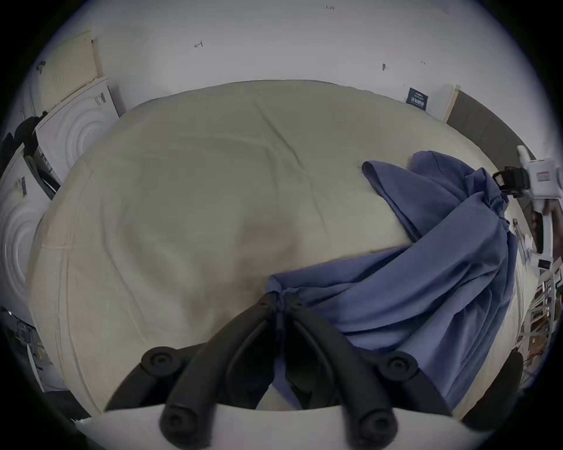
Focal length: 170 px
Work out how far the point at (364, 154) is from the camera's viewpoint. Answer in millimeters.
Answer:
202
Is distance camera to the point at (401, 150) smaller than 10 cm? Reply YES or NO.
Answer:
NO
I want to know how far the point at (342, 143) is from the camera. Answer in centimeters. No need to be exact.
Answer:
21
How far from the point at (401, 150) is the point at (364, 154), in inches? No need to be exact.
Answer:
4
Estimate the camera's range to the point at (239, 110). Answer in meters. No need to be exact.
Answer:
0.28
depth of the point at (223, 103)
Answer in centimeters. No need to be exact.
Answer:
32
